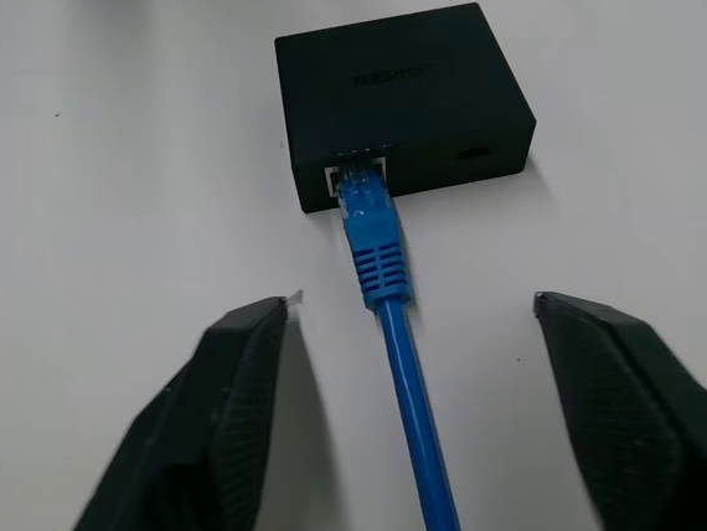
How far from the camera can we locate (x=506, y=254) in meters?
0.11

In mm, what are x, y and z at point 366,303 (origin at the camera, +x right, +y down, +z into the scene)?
(3, 8, 104)

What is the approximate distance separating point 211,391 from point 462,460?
5.1 cm

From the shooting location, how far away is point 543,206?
0.387ft

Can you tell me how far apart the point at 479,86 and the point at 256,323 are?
0.08m

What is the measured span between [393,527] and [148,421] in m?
0.05

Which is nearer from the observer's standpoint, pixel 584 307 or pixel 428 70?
pixel 584 307

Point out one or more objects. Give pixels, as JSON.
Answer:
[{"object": "blue Ethernet cable", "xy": [396, 328]}]

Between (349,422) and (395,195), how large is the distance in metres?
0.06

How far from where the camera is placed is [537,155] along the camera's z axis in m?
0.12

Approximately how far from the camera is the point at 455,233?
11.6 centimetres

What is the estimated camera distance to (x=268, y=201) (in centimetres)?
12.5

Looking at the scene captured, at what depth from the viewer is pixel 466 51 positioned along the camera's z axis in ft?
0.39

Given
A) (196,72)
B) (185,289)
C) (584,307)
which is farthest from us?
(196,72)

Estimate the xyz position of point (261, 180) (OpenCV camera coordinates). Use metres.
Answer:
(-0.024, -0.022, 0.128)

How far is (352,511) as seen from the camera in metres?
0.09

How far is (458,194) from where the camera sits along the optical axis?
0.400 ft

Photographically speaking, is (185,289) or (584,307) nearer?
(584,307)
